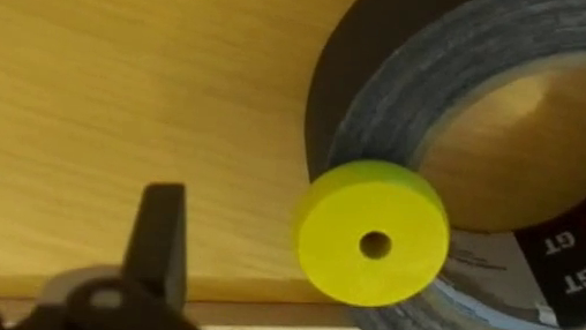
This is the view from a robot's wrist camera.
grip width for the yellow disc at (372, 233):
4 centimetres.
